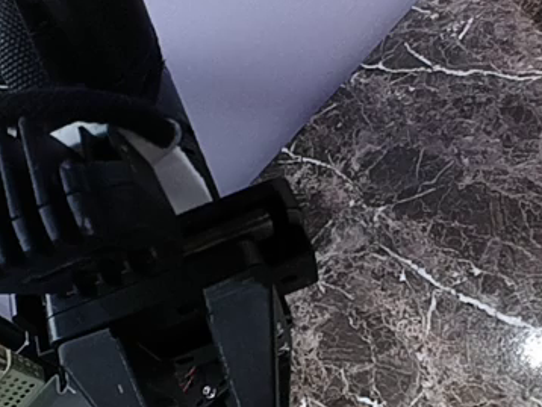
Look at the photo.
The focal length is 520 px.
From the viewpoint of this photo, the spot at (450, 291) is 16.1 inches away.
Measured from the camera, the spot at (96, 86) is 6.8 inches away.
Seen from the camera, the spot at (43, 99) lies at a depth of 3.3 inches.
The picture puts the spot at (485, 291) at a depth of 15.2 inches.
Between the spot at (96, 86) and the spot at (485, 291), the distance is 13.2 inches.
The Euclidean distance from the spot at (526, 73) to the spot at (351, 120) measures 9.0 inches.
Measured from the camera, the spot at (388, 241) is 19.2 inches away.
